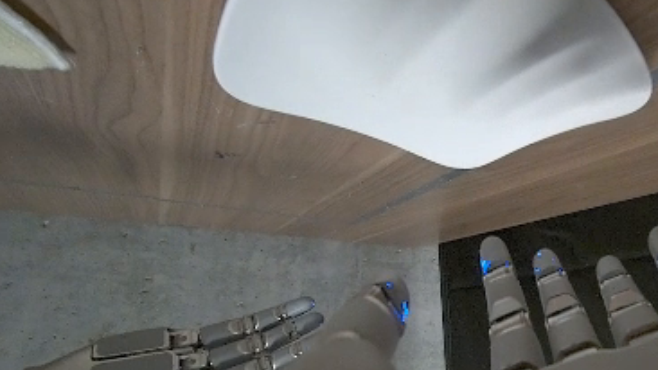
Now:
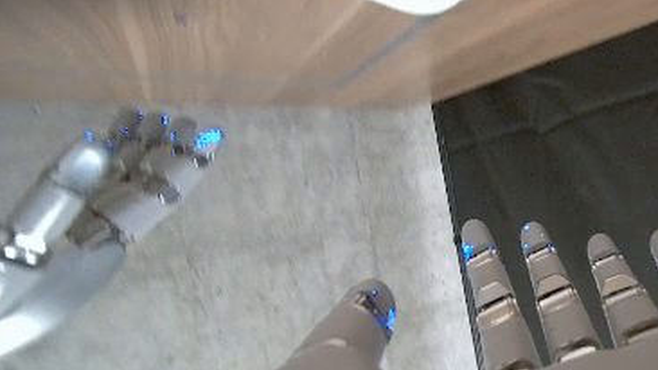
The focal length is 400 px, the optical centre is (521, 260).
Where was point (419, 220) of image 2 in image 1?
[411, 357]
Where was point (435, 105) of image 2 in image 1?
[442, 246]
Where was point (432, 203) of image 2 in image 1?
[426, 341]
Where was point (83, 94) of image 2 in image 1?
[97, 212]
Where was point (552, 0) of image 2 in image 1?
[575, 167]
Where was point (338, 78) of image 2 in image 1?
[356, 216]
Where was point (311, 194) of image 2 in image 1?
hidden
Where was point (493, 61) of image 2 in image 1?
[507, 213]
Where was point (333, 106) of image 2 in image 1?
[342, 240]
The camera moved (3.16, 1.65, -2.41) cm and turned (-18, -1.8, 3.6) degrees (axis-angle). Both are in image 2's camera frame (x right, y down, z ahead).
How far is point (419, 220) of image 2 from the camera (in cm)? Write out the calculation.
Match in image 1: (411, 357)
Lens distortion: small, but non-square pixels can throw off triangulation
Depth by eye ≈ 111.5 cm
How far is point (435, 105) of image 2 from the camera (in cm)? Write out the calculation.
Match in image 1: (442, 246)
Lens distortion: small, but non-square pixels can throw off triangulation
Depth by eye ≈ 103.4 cm
